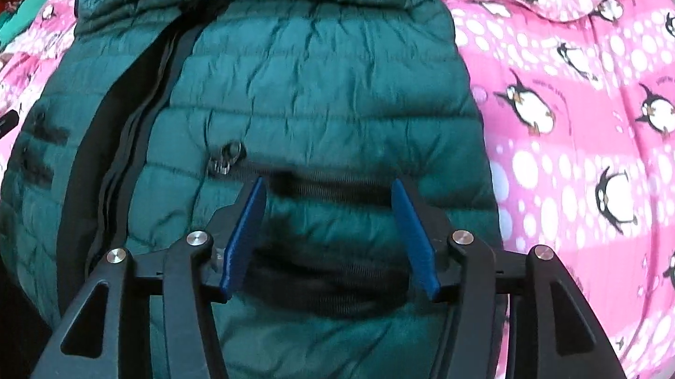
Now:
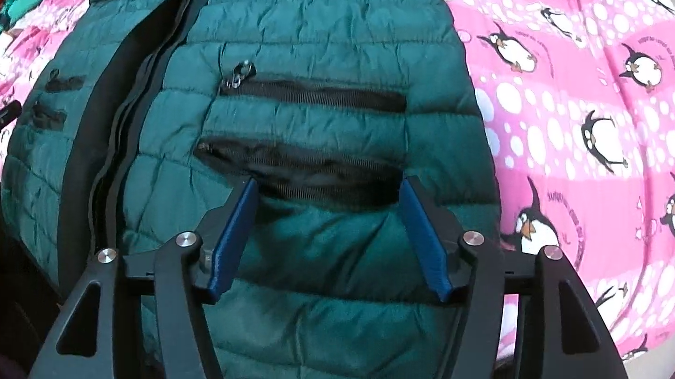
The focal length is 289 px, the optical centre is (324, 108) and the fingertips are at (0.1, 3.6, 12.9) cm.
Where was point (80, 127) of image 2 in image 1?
[68, 190]
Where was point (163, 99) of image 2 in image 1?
[149, 176]
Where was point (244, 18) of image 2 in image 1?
[231, 79]
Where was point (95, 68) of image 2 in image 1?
[79, 123]
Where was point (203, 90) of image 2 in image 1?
[190, 170]
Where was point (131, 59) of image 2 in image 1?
[113, 121]
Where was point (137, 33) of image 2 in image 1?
[119, 87]
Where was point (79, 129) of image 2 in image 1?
[67, 193]
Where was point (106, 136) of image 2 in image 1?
[95, 206]
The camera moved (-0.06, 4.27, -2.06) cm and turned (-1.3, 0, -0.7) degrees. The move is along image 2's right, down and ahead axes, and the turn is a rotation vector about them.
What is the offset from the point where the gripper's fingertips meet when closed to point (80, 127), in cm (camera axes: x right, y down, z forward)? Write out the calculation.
Same point in image 1: (68, 190)
Lens distortion: too large to triangulate
Depth: about 15.6 cm
Right of the camera: about -18.0 cm
Down from the camera: about 1.4 cm
From the fingertips = (right, down, depth) - fingertips = (-18.0, 1.4, 15.6) - (0.1, 3.6, 12.9) = (-18.1, -2.2, 2.7) cm
Would closing now pinch that exact spot? no
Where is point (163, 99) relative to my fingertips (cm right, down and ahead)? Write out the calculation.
Same point in image 1: (149, 176)
Lens distortion: too large to triangulate
Depth: about 16.9 cm
Right of the camera: about -10.6 cm
Down from the camera: about -0.6 cm
From the fingertips = (right, down, depth) - fingertips = (-10.6, -0.6, 16.9) - (0.1, 3.6, 12.9) = (-10.7, -4.2, 4.0) cm
Would closing now pinch that exact spot? no
